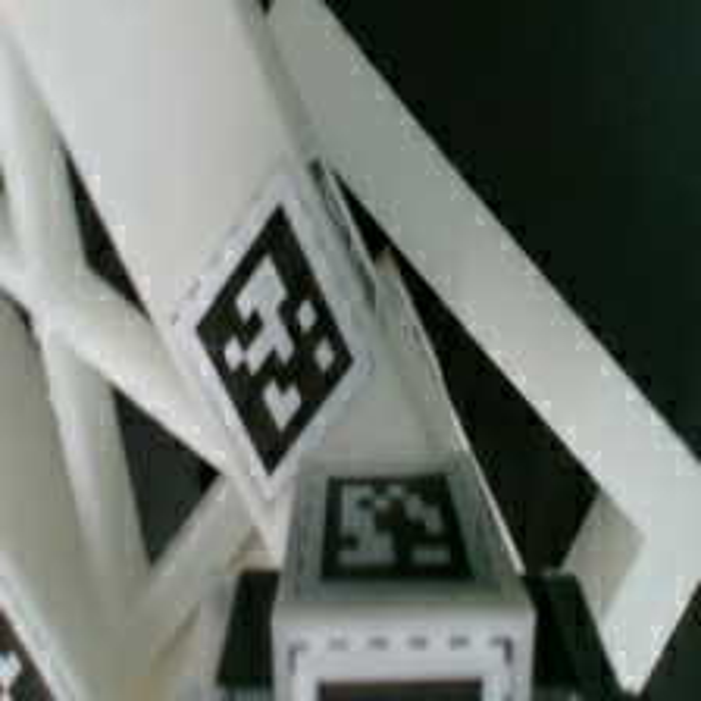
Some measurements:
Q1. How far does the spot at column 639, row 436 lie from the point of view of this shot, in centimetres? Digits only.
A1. 15.5

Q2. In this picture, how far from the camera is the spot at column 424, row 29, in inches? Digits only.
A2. 6.1

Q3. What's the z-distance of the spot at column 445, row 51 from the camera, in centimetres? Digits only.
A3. 15.6

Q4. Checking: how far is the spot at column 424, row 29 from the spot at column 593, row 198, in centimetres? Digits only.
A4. 6.2

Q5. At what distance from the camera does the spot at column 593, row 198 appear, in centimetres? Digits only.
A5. 15.9

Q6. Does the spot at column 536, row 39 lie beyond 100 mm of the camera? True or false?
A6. True.

